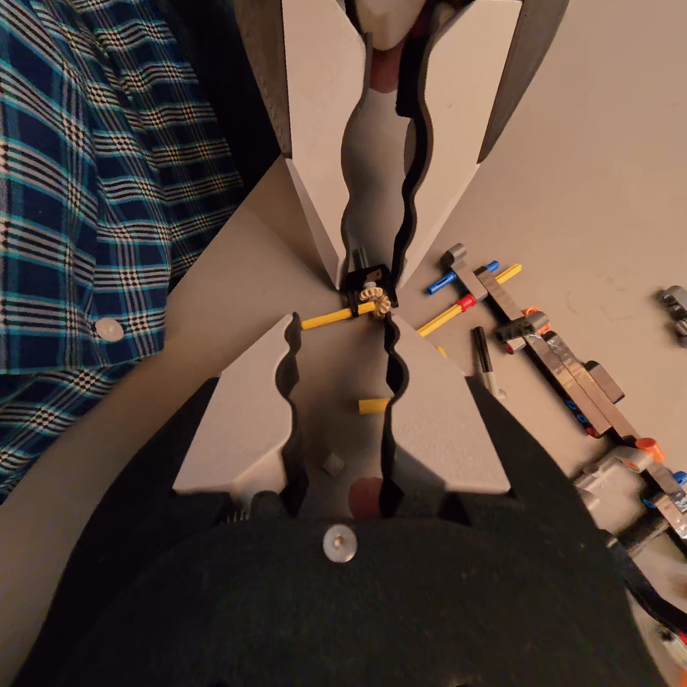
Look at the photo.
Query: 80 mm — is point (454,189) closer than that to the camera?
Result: No.
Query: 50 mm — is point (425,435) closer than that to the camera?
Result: No.
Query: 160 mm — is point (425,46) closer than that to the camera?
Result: Yes.
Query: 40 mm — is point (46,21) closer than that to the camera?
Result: No.
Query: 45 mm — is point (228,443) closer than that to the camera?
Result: No.
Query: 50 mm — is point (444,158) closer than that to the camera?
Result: No.
